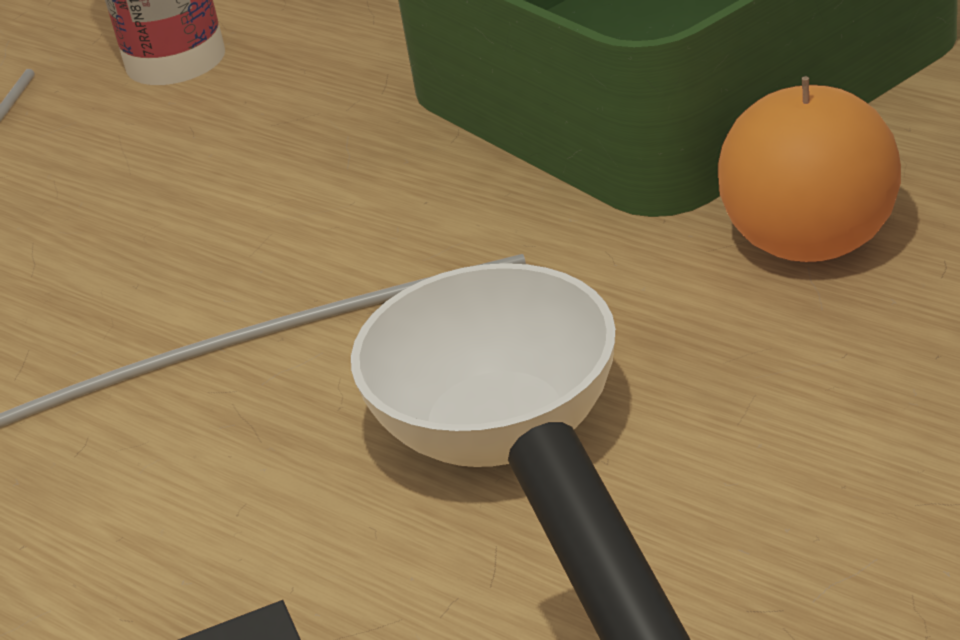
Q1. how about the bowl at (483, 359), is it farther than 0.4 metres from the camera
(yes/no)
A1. yes

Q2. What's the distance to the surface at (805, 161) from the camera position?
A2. 0.660 metres from the camera.

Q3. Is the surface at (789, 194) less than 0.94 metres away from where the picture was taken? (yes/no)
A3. yes

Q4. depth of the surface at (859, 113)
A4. 0.672 metres or so.

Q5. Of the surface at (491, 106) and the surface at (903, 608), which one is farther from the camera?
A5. It would be the surface at (491, 106).

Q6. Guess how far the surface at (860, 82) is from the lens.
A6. About 0.775 metres.

